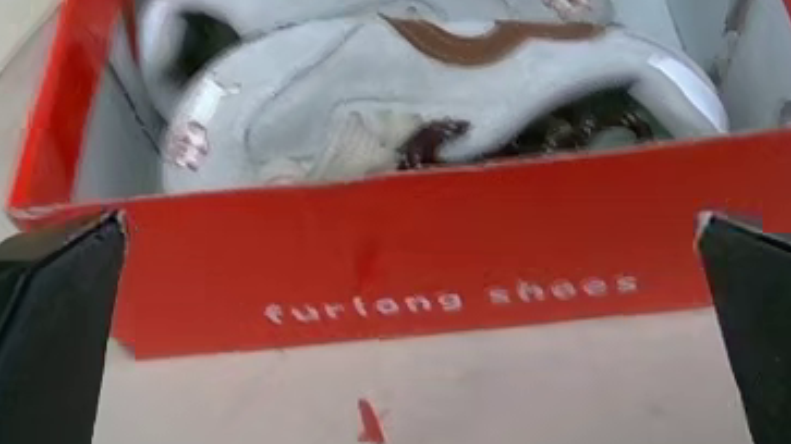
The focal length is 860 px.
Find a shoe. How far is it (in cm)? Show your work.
Position in the image: (323, 101)
Edge pixels: (172, 120), (684, 57)
Size in the image = sqrt((684 - 172)**2 + (120 - 57)**2) = 516 px
Actual size ~ 14.2 cm
Depth = focal length * actual size / size in the image = 860 * 14.2 / 516 = 23.7 cm
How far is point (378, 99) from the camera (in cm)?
23.8
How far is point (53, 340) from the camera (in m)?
0.077
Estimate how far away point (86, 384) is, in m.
0.086
